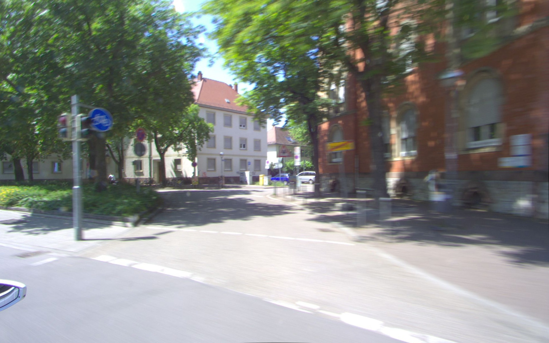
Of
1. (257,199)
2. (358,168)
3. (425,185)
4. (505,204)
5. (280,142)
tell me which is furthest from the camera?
(280,142)

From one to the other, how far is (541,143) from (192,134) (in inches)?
1098

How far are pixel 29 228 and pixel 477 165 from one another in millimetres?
14634

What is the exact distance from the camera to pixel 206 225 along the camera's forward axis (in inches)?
341

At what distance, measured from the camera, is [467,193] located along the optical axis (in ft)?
33.4

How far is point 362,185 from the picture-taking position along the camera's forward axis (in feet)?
58.5

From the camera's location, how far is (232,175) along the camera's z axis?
40422 mm

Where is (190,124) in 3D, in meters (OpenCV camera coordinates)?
(-9.19, -5.45, 30.46)

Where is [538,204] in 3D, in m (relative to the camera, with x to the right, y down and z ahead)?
(7.25, 0.72, 7.71)

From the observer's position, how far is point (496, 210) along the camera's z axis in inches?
354

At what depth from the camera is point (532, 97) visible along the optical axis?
312 inches

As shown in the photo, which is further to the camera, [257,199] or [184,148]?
[184,148]

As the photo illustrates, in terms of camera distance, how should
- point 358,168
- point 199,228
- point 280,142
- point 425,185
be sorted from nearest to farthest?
point 199,228, point 425,185, point 358,168, point 280,142

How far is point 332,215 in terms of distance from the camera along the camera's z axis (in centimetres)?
1010

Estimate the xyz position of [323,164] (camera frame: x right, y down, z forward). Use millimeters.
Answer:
(3781, -918, 21674)

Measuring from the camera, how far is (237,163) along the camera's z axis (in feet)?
135

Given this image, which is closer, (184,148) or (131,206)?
(131,206)

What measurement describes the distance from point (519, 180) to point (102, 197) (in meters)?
14.0

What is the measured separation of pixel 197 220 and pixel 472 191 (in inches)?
382

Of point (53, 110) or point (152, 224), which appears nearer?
point (152, 224)

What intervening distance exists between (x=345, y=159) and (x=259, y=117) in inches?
260

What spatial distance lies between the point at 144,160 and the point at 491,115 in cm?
4007

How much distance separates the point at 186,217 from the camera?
1029 cm
